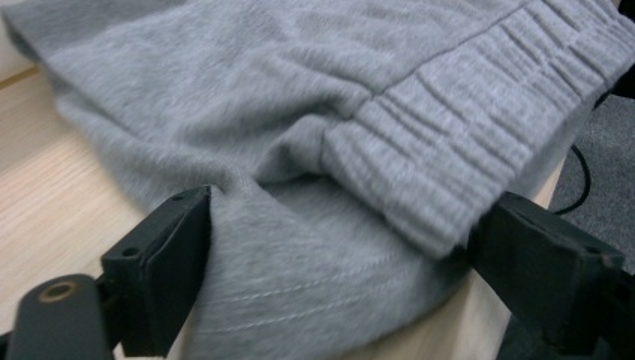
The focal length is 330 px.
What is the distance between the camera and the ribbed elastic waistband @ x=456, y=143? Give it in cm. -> Its depth is about 9 cm.
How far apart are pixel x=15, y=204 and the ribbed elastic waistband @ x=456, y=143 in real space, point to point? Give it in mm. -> My estimate is 143 mm.
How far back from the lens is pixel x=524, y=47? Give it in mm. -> Depth: 119 mm.
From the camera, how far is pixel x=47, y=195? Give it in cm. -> Pixel x=47, y=195 sits about 11 cm away.
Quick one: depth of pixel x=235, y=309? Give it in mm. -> I'd say 73 mm.
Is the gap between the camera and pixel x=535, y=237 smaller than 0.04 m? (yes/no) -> No
